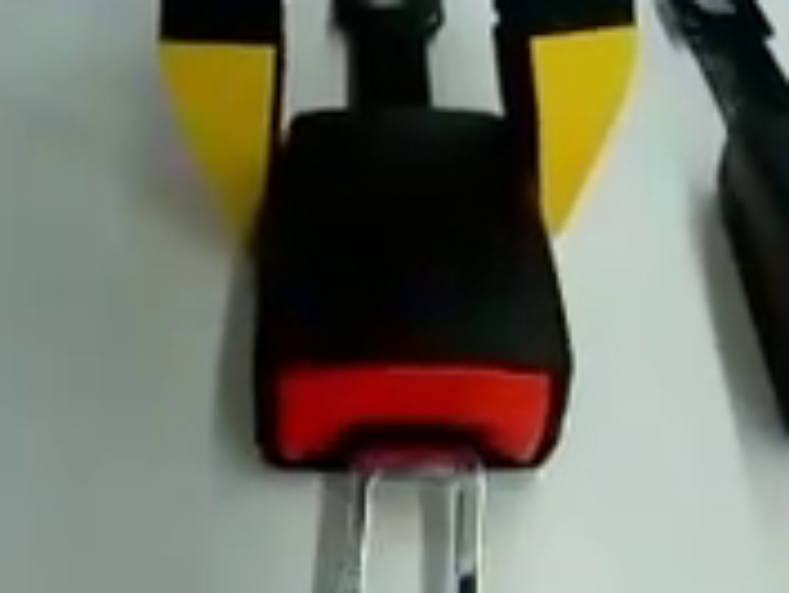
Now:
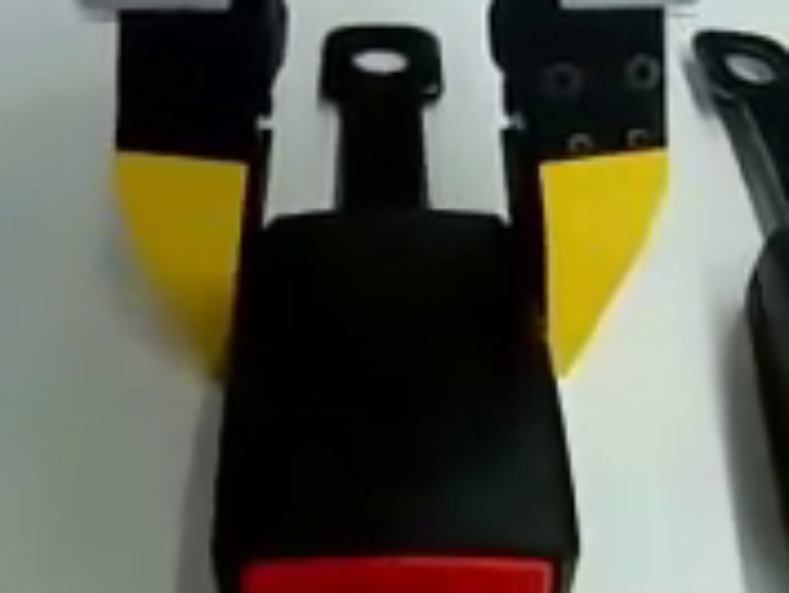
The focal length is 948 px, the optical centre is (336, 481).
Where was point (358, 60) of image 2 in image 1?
out of view
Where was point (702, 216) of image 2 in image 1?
[674, 119]
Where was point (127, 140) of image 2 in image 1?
[169, 31]
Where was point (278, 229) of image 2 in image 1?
[299, 121]
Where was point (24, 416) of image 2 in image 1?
[65, 295]
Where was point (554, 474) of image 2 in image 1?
[550, 310]
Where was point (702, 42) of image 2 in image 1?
out of view
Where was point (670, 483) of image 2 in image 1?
[654, 336]
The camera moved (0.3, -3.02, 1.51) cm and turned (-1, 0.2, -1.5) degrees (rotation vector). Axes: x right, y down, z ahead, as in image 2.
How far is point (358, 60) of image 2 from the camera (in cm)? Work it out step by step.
Same point in image 1: out of view, so can't triangulate
Depth by eye ≈ 19.9 cm
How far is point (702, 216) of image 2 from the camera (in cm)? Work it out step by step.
Same point in image 1: (674, 119)
Lens distortion: too large to triangulate
Depth by eye ≈ 18.9 cm
